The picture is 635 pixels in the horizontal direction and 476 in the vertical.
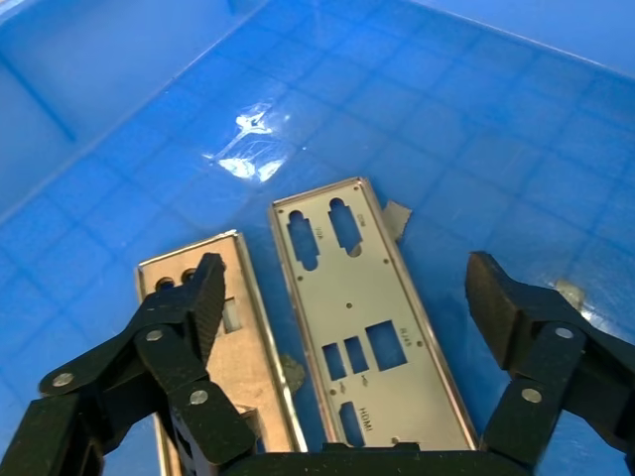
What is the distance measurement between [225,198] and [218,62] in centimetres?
9.8

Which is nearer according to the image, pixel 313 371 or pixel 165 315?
pixel 165 315

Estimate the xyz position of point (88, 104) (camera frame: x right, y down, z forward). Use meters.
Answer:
(-0.116, -0.068, 0.217)

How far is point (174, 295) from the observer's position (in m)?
0.129

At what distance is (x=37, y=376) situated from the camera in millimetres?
169

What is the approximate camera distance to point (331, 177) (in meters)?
0.204

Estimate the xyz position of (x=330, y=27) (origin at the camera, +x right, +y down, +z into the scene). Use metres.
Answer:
(0.008, -0.125, 0.257)

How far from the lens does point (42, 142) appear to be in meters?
0.208

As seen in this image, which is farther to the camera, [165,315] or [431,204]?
[431,204]

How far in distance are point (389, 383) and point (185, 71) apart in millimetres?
205

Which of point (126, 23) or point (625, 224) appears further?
point (126, 23)

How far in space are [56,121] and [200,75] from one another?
8.0 cm

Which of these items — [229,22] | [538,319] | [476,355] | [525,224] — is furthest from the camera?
[229,22]

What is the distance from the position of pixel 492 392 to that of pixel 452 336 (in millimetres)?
23

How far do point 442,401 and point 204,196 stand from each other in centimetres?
13.5

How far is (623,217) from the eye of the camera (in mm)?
179

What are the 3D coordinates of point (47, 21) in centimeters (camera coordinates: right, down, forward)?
(-11.7, -9.4, 18.5)

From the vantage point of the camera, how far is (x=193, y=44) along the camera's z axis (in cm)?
24.9

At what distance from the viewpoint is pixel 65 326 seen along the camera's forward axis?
0.178m

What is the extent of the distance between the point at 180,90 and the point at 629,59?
233mm

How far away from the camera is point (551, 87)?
217 mm

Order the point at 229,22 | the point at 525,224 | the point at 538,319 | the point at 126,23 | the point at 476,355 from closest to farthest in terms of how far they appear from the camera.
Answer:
the point at 538,319
the point at 476,355
the point at 525,224
the point at 126,23
the point at 229,22

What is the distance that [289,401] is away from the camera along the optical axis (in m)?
0.154
